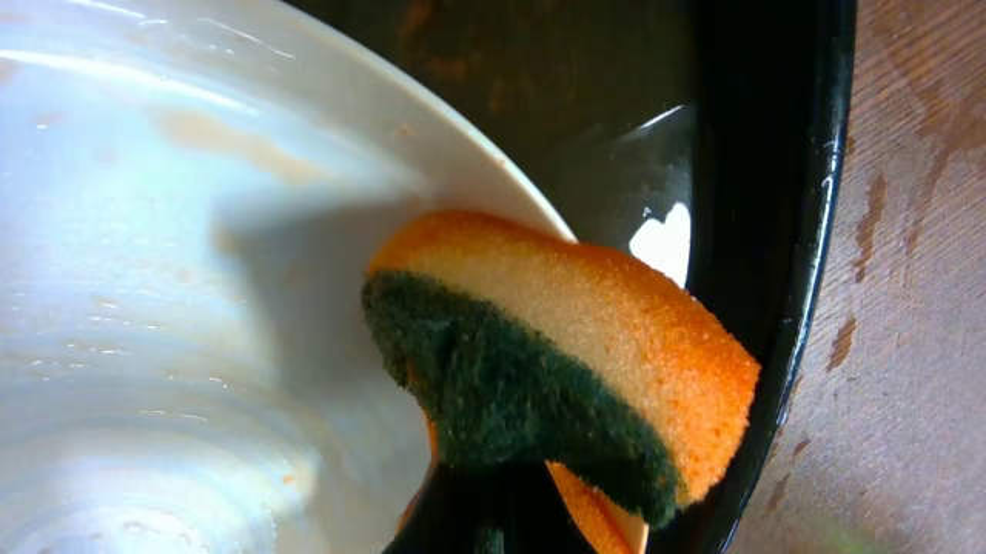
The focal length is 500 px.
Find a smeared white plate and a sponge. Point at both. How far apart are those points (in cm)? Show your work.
Smeared white plate: at (224, 148), depth ≈ 6.7 cm
Sponge: at (563, 360), depth ≈ 5.9 cm
Gap in the image plane ≈ 5.2 cm
Depth gap = 6.7 − 5.9 = 0.8 cm
Straight-line distance = √(gap in the image plane² + depth gap²) = √(5.2² + 0.8²) = 5.3 cm
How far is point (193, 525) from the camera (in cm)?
8.4
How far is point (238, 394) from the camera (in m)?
0.080
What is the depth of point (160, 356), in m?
0.075
